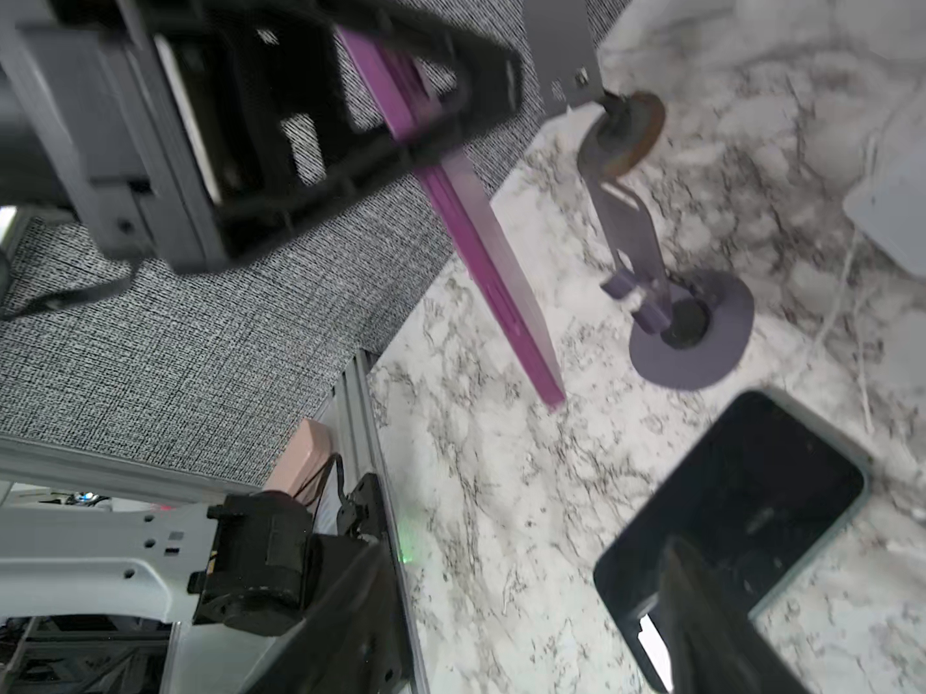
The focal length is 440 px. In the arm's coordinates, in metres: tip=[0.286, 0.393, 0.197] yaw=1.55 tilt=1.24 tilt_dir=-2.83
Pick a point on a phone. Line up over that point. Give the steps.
Phone: pixel (767, 486)
Spot straight below the gripper: (775, 618)
Gap right in the picture: about 0.017 m
Gap up in the picture: about 0.051 m
Picture right, in the arm's axes = (cos(yaw), sin(yaw)) = (cos(1.55), sin(1.55)) = (0.021, 1.000)
Picture up, in the arm's axes = (-sin(yaw), cos(yaw)) = (-1.000, 0.021)
Move = gap right * picture right + gap up * picture up = 0.017 * (0.021, 1.000) + 0.051 * (-1.000, 0.021) = (-0.051, 0.018) m
New position = tip + move = (0.286, 0.393) + (-0.051, 0.018) = (0.235, 0.411) m
Distance to move = sqrt((-0.051)^2 + 0.018^2) = 0.054 m
Lined up to begin with (within 0.02 m)? 0.054 >= 0.02, so no
